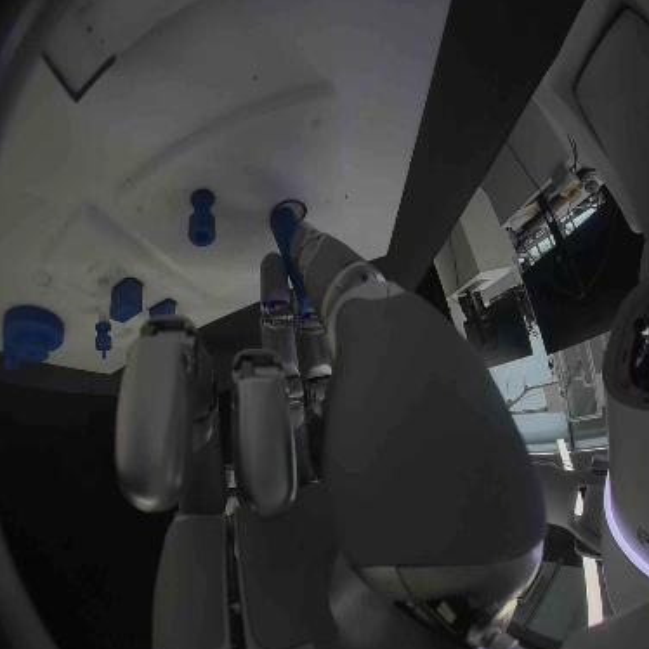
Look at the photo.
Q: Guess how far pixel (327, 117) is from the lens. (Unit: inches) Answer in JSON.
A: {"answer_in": 3.6}
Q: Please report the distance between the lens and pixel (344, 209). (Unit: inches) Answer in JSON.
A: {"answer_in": 6.1}
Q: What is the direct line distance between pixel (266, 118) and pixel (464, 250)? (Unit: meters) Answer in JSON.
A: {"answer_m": 1.449}
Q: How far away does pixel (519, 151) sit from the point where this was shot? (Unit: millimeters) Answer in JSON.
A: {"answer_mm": 614}
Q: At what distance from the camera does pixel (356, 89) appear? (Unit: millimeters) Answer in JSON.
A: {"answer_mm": 84}
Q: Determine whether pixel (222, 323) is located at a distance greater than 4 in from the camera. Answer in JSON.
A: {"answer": true}
